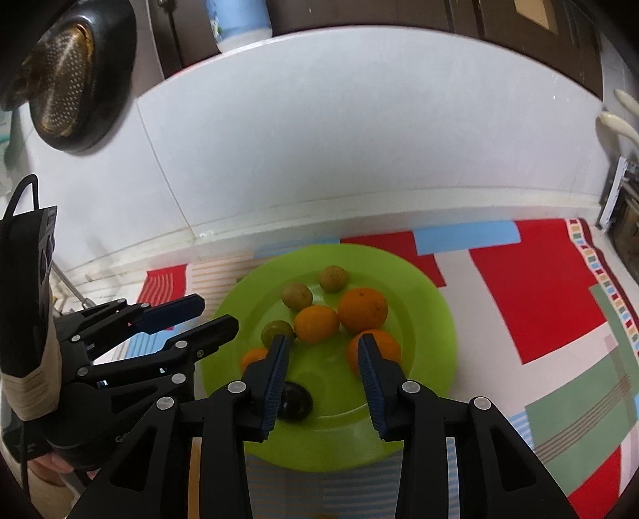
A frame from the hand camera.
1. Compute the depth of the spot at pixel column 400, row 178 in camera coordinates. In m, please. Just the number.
0.248
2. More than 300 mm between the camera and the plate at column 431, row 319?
No.
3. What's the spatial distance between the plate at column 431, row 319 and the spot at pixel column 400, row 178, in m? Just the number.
0.156
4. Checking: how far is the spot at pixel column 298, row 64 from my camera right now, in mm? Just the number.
160
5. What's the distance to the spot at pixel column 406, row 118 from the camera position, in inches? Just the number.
7.8
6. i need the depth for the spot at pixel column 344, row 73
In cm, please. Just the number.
16.7
